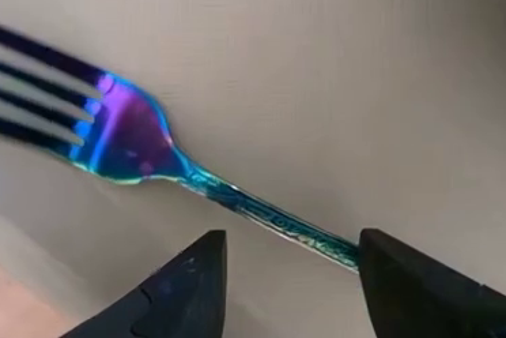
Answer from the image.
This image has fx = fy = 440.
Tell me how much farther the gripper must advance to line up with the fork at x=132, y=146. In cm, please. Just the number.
1.4
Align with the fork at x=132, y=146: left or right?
left
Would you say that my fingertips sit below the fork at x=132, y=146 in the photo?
yes
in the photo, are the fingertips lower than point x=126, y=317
no
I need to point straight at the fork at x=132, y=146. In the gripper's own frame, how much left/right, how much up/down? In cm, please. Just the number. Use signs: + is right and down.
(-4.1, -2.3)
